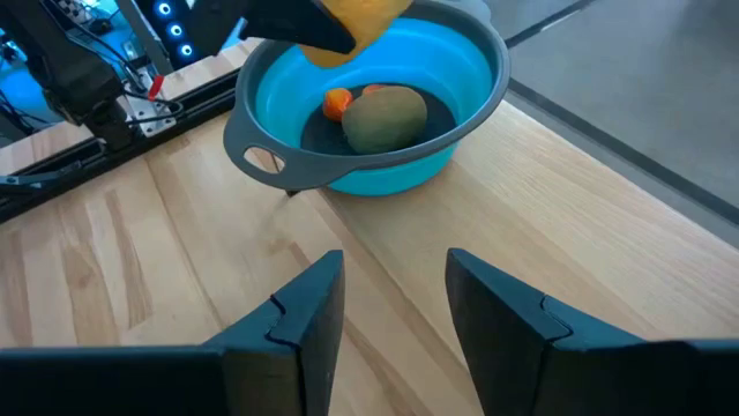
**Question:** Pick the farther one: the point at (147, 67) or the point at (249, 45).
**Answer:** point at (147, 67)

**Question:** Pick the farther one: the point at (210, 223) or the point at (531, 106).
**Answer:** point at (531, 106)

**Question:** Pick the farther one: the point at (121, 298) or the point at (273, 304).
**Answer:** point at (121, 298)

